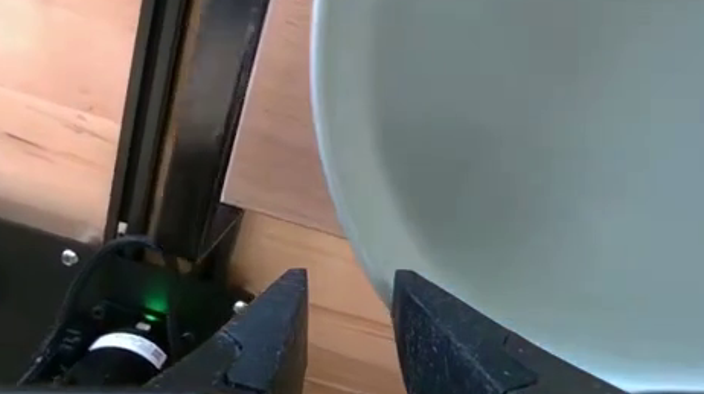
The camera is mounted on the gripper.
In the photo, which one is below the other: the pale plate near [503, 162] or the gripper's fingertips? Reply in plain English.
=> In the photo, the gripper's fingertips are below the pale plate near [503, 162].
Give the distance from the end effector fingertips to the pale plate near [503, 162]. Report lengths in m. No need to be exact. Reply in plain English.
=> Straight-line range from the fingertips to the pale plate near [503, 162]: 0.06 m.
